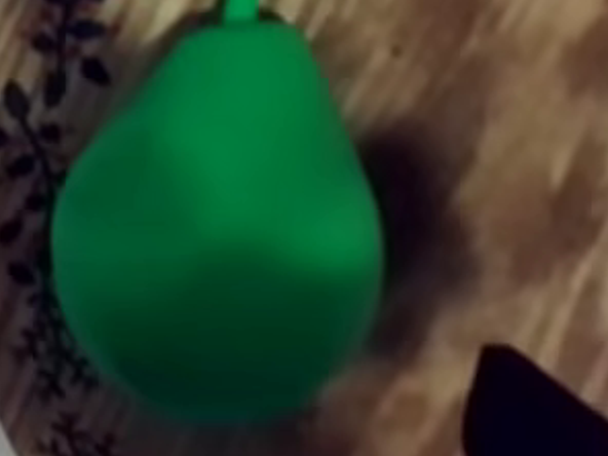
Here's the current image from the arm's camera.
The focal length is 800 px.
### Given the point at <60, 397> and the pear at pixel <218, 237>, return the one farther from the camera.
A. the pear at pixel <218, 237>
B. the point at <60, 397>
B. the point at <60, 397>

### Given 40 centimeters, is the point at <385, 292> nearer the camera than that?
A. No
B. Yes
B. Yes

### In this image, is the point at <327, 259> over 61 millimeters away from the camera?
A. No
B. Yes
B. Yes

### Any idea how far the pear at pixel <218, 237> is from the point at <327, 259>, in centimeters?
2.0 centimeters

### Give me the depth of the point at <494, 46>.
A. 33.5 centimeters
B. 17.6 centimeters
B. 17.6 centimeters

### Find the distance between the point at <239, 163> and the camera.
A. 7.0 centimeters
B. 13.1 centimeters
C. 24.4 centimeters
B. 13.1 centimeters

